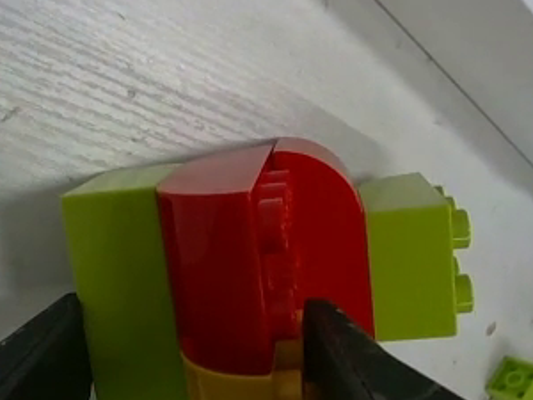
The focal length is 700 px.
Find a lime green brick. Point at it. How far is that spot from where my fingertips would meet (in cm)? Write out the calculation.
Where the fingertips would meet: pixel (208, 311), depth ~ 14.9 cm
Lime green brick: pixel (416, 226), depth ~ 15.6 cm
Ahead = object depth - fingertip depth = 15.6 - 14.9 = 0.7 cm
Right of the fingertips ~ 4.6 cm
Down from the fingertips ~ -1.8 cm
Straight-line distance = sqrt(ahead**2 + right**2 + down**2) = sqrt(0.7**2 + 4.6**2 + (-1.8)**2) = 5.0 cm
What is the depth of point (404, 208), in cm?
15.6
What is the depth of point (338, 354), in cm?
10.9
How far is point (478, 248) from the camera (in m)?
0.236
